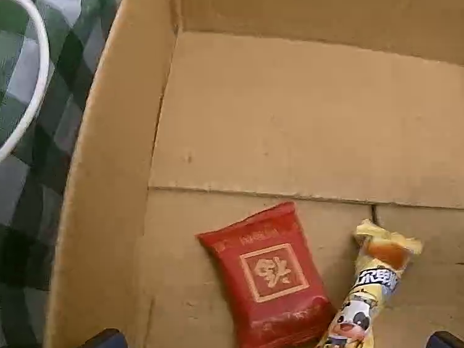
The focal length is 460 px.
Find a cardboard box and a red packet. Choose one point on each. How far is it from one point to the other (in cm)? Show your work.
Cardboard box: at (434, 91), depth ≈ 31.3 cm
Red packet: at (280, 305), depth ≈ 22.6 cm
Offset in the image plane ≈ 17.8 cm
Depth offset = 31.3 - 22.6 = 8.7 cm
Straight-line distance = sqrt(offset in the image plane^2 + depth offset^2) = sqrt(17.8^2 + 8.7^2) = 19.8 cm
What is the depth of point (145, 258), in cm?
23.7
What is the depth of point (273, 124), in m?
0.28
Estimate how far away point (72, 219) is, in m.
0.14
